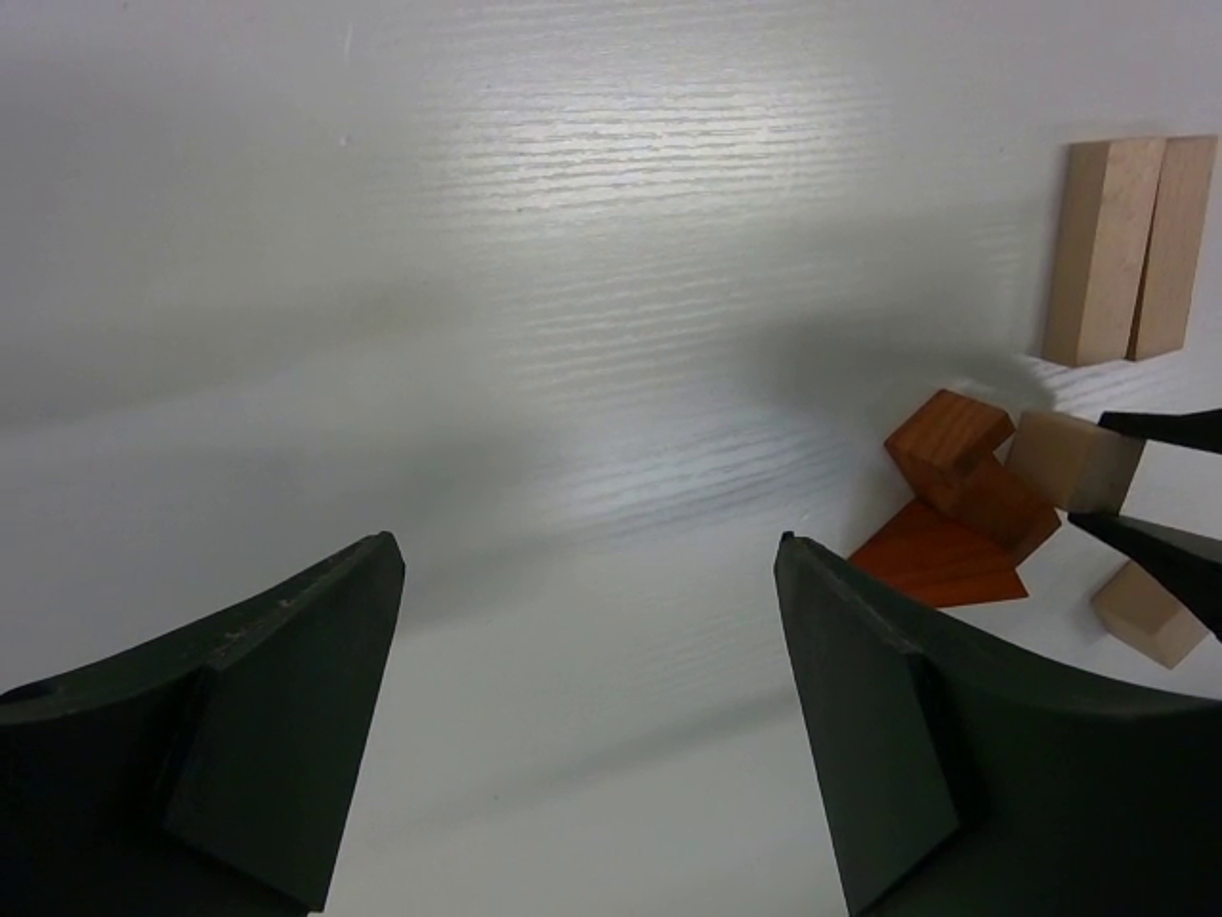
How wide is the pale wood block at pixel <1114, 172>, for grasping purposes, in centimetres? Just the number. 2.9
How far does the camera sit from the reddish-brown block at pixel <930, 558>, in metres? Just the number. 0.260
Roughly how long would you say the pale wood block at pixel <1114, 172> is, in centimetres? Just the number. 7.4
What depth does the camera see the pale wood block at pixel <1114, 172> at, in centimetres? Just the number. 24.1
